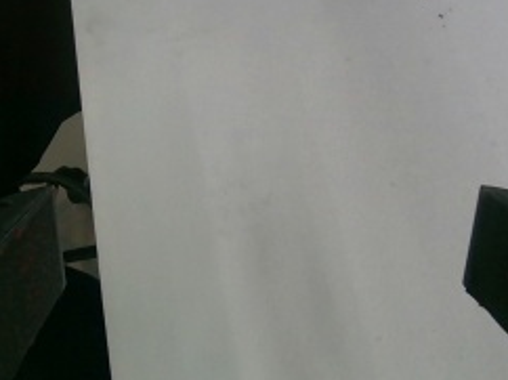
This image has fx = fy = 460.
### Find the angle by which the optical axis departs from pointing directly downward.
13°

